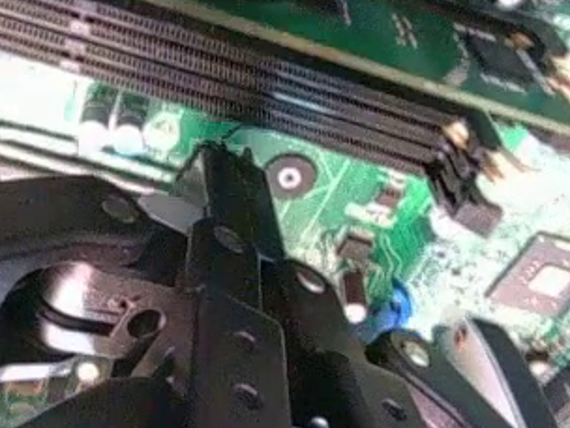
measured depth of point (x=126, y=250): 4.2 inches.
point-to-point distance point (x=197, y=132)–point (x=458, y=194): 2.1 inches.
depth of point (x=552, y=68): 5.4 inches.
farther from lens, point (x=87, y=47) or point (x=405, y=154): Point (x=405, y=154).
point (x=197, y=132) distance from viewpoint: 6.1 inches.
